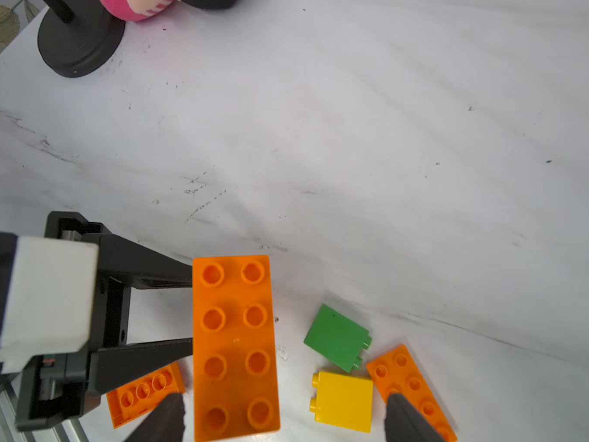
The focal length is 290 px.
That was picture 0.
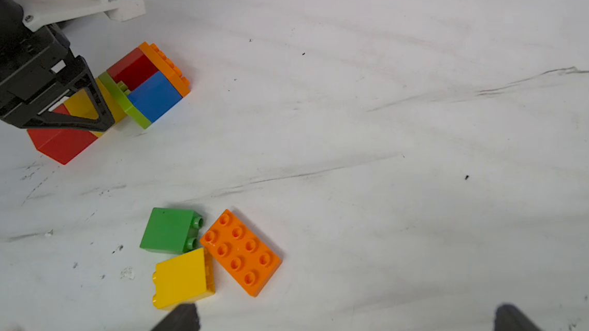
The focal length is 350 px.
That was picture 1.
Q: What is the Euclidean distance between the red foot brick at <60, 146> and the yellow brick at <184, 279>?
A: I get 7.4 in.
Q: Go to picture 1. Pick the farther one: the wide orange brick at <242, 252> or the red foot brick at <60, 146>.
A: Farther: the red foot brick
